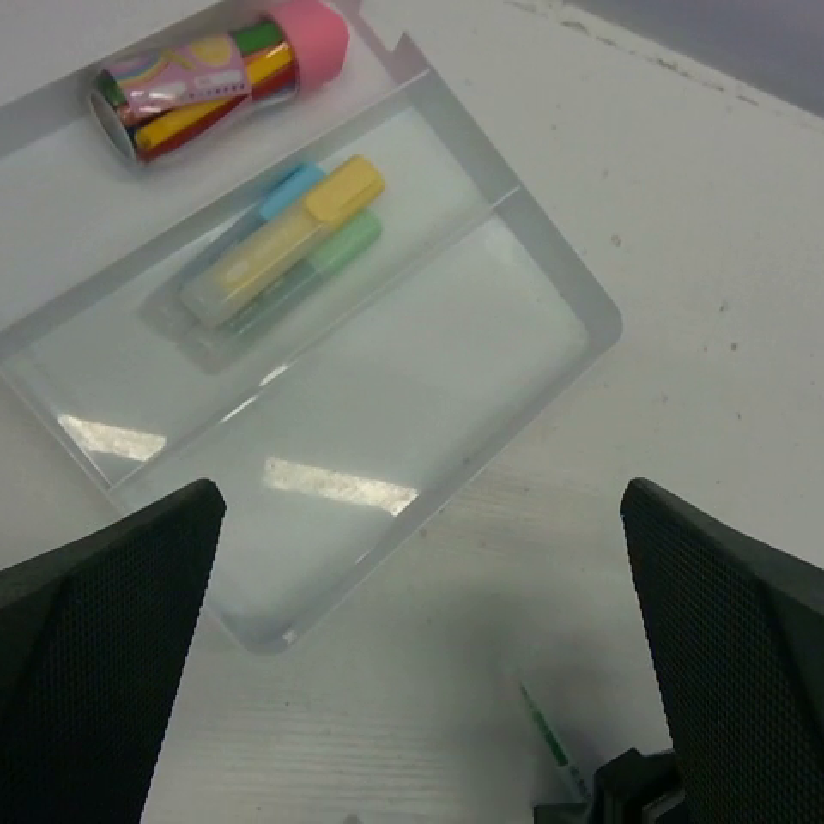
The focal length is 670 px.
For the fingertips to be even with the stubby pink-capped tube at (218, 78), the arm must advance 247 mm.
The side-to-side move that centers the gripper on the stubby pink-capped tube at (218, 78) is 99 mm left.
